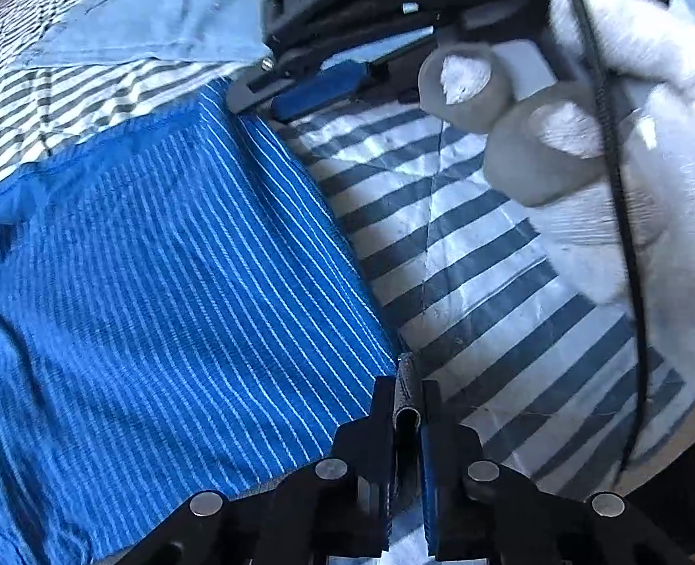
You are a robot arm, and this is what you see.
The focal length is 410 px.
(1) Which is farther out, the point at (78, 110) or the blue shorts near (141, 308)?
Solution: I'd go with the point at (78, 110).
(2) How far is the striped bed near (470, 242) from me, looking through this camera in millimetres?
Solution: Looks like 158 millimetres.
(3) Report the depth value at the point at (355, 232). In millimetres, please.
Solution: About 159 millimetres from the camera.
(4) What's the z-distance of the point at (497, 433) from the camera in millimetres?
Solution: Around 126 millimetres.
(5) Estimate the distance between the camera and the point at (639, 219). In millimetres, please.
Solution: 77 millimetres from the camera.
